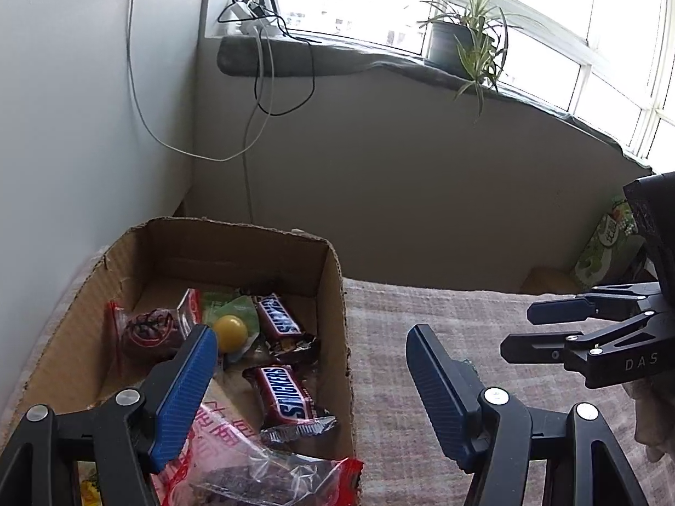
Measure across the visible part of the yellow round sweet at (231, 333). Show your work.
Real size: about 2.7 cm
Endpoints: (226, 315), (236, 351)
Apparent size = sqrt((236 - 226)^2 + (351 - 315)^2) = 37 px
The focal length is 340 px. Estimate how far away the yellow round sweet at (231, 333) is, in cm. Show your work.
Distance = focal length * real size / apparent size = 340 * 2.7 / 37 = 24.8 cm
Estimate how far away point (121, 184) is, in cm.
36.9
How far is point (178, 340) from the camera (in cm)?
20.4
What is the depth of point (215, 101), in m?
0.598
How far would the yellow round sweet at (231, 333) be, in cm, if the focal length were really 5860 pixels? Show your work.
Distance = focal length * real size / apparent size = 5860 * 2.7 / 37 = 427.6 cm
